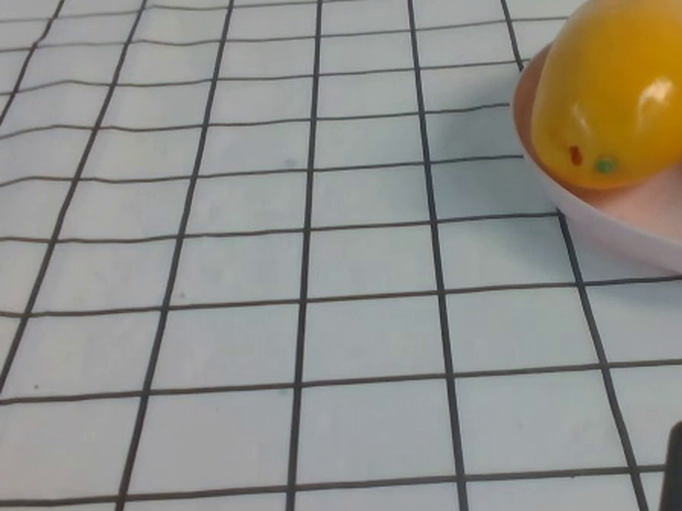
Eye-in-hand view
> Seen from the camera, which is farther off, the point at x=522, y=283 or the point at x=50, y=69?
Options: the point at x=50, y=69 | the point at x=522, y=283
the point at x=50, y=69
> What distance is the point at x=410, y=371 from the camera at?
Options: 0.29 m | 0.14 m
0.29 m
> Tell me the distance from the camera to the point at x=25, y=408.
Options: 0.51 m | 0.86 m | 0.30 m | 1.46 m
0.30 m
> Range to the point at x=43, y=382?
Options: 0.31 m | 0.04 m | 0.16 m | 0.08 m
0.31 m
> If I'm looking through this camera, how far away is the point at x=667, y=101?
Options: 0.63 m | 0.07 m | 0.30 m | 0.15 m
0.30 m
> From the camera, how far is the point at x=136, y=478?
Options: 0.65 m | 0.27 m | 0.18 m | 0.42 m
0.27 m
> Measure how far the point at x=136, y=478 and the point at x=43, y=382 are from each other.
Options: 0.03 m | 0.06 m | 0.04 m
0.06 m
